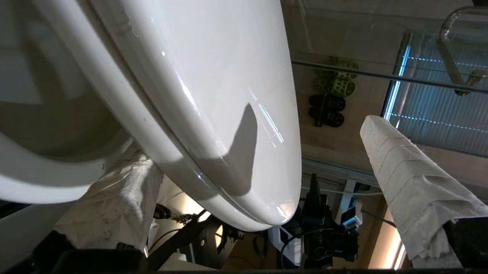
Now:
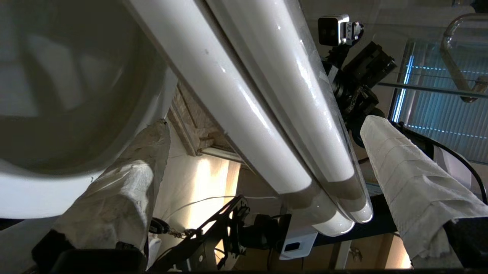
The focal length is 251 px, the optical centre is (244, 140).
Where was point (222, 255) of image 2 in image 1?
[222, 239]
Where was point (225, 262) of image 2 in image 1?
[224, 246]
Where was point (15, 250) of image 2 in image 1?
[22, 234]
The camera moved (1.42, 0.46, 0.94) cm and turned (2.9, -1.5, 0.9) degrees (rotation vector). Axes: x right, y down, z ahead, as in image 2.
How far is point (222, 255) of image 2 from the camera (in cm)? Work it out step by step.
In image 1: (222, 239)
Lens distortion: small
With the camera's turn undone = (222, 239) rotated by (-2.9, 1.5, -0.9) degrees = (230, 254)
Shift in x = 230 - 222 = 8 px, too small to triangulate
Depth ~ 57.6 cm
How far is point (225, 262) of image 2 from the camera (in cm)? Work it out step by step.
In image 1: (224, 246)
Lens distortion: small
With the camera's turn undone = (224, 246) rotated by (-2.9, 1.5, -0.9) degrees = (232, 261)
Shift in x = 232 - 225 = 7 px, too small to triangulate
Depth ~ 56.2 cm
